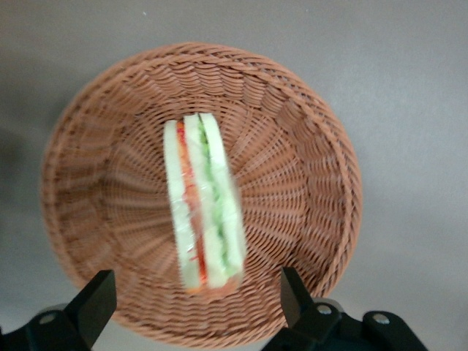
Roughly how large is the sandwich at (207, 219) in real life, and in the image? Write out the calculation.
Physical size: about 14.0 cm
Edges: (192, 114), (217, 288)
Size in pixels = sqrt((217 - 192)^2 + (288 - 114)^2) = 176 px
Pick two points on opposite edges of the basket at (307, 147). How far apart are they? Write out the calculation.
Physical size: about 28.7 cm
Edges: (76, 284), (326, 103)
Size in pixels = sqrt((326 - 76)^2 + (284 - 103)^2) = 309 px
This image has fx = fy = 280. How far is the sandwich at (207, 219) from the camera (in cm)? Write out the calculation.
Distance = focal length * physical size / size in pixels = 280 * 14.0 / 176 = 22.3 cm
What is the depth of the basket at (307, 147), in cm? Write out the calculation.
Distance = focal length * physical size / size in pixels = 280 * 28.7 / 309 = 26.0 cm
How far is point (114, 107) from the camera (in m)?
0.25
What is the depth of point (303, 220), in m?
0.30
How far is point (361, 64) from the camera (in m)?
0.28
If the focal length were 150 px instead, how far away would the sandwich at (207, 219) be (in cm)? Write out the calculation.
Distance = focal length * physical size / size in pixels = 150 * 14.0 / 176 = 11.9 cm
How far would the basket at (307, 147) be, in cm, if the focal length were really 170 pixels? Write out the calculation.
Distance = focal length * physical size / size in pixels = 170 * 28.7 / 309 = 15.8 cm
